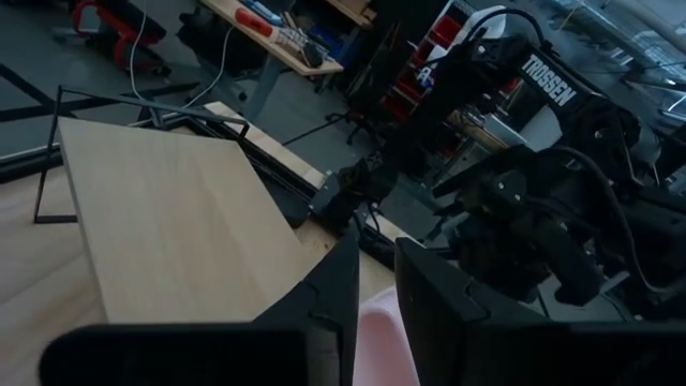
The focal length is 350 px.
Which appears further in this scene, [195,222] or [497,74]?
[497,74]

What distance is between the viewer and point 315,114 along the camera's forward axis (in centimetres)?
369.9

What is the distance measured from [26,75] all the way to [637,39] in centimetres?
582.1

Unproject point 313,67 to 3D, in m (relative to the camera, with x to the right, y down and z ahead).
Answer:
(-0.183, -0.748, 2.000)

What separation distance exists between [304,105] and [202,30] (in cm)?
152.1

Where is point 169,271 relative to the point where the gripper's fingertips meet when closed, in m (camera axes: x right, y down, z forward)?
(-0.150, 0.041, 0.166)

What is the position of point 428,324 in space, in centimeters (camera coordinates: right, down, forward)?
(1.8, 2.8, 7.6)

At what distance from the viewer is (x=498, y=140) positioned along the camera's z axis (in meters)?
2.43

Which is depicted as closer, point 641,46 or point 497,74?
point 497,74

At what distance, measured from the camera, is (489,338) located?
0.171 feet

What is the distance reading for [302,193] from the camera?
74.8 centimetres

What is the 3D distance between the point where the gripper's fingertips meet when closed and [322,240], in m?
0.57

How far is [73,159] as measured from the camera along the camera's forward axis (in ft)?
1.01

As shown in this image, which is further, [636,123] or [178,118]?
[178,118]

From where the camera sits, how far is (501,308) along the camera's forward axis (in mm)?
63

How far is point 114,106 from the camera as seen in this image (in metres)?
2.00

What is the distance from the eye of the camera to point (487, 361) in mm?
52

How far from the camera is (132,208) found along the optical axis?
30.2 cm

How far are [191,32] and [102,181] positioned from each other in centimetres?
245.2

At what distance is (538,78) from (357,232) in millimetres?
436

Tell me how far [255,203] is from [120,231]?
14.7 cm

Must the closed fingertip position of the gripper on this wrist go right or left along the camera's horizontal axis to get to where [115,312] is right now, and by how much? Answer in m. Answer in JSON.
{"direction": "left", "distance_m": 0.164}

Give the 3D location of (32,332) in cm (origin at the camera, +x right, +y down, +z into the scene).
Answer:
(-28.9, 12.6, 31.8)

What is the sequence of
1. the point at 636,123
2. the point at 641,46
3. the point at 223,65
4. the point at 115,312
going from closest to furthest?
the point at 115,312, the point at 636,123, the point at 223,65, the point at 641,46

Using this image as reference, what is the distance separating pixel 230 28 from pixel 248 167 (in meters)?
2.06

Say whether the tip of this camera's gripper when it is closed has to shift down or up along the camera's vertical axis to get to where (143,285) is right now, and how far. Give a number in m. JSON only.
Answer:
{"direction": "down", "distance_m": 0.047}

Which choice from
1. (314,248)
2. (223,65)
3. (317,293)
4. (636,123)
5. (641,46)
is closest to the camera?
(317,293)
